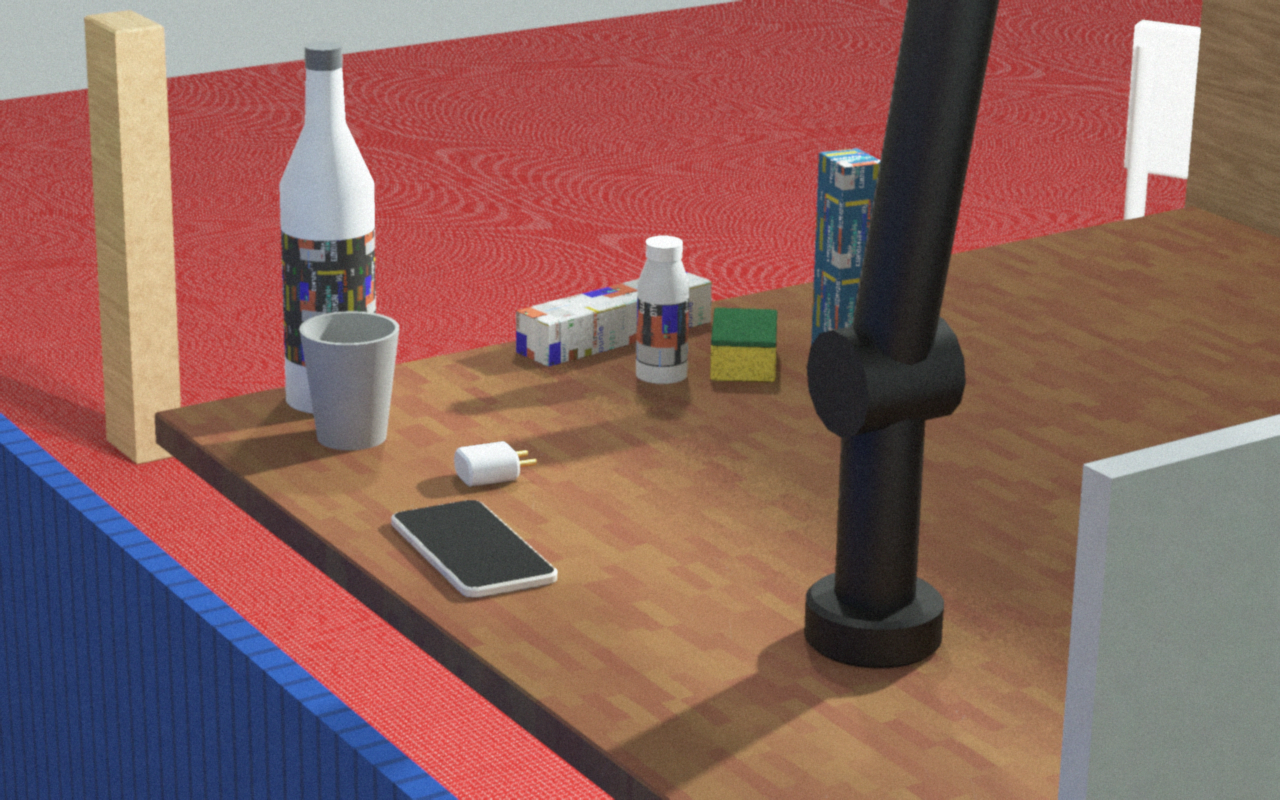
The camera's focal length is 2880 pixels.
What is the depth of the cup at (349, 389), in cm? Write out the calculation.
True size ≈ 11.4 cm
Opposite edges: (349, 312), (349, 449)
Size in the image = 449 - 312 = 137 px
Depth = focal length · true size / size in the image = 2880 · 11.4 / 137 = 239.6 cm
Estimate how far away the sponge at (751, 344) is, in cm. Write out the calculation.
True size ≈ 5.4 cm
Opposite edges: (711, 343), (775, 346)
Size in the image = √((775 - 711)² + (346 - 343)²) = 64 px
Depth = focal length · true size / size in the image = 2880 · 5.4 / 64 = 243.0 cm
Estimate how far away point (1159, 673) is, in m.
1.406
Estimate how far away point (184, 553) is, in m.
4.355
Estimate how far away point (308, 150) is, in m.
2.309
